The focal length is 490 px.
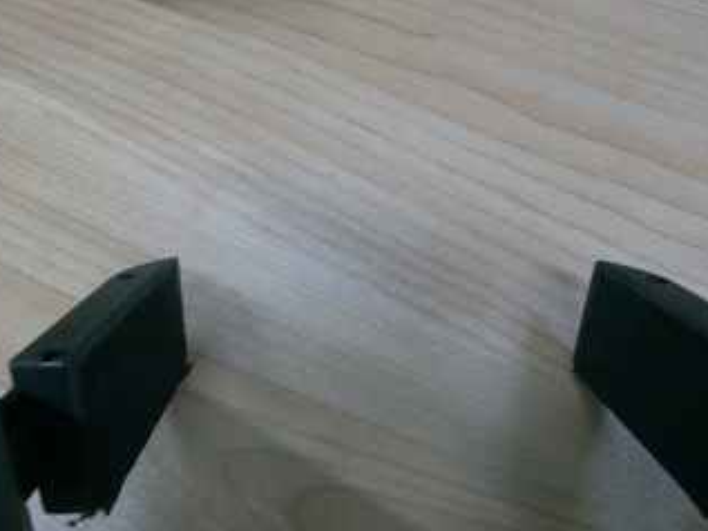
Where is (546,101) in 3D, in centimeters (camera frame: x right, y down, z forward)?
(5.3, -4.6, 13.7)

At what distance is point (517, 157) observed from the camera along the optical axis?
0.127 meters

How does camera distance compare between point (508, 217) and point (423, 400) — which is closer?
point (423, 400)

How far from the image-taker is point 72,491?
2.38 inches

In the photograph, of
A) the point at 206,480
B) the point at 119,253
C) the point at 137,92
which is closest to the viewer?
the point at 206,480

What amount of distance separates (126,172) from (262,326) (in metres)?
0.056

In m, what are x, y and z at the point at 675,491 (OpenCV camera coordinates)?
(0.059, 0.042, 0.092)

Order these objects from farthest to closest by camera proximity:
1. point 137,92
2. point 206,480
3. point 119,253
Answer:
point 137,92 > point 119,253 > point 206,480

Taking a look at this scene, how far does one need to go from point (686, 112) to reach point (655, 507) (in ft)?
0.343

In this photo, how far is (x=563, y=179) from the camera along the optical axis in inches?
4.90

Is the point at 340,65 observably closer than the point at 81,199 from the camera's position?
No

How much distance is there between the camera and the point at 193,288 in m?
0.107

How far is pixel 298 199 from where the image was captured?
4.67 inches

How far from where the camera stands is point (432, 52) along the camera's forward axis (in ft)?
0.474

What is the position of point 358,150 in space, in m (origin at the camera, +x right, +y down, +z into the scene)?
(0.001, -0.030, 0.126)

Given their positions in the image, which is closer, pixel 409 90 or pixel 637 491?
pixel 637 491

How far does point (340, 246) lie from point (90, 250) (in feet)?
0.191

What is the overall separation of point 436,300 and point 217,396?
0.166ft

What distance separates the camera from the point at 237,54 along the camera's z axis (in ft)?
0.465

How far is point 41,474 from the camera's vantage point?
5.9 cm

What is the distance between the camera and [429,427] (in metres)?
0.095

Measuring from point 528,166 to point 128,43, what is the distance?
121mm

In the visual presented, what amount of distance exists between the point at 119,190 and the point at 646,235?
0.421 feet
